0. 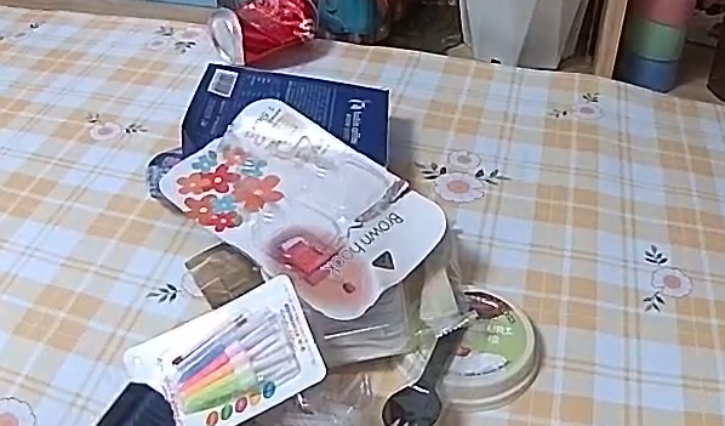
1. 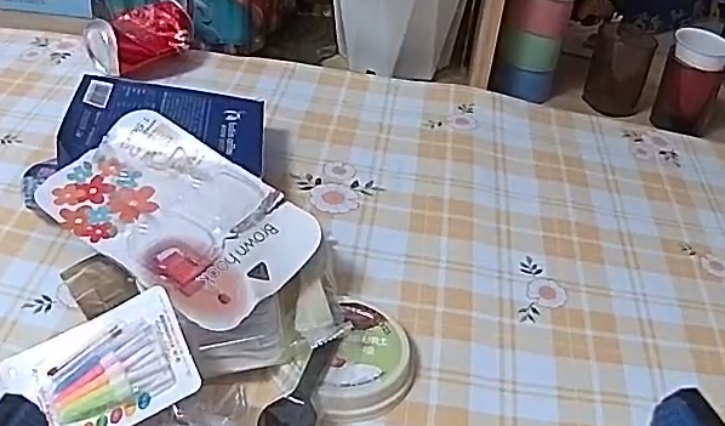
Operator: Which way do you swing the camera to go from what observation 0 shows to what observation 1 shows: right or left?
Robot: Right
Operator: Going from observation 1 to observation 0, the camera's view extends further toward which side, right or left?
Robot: Left
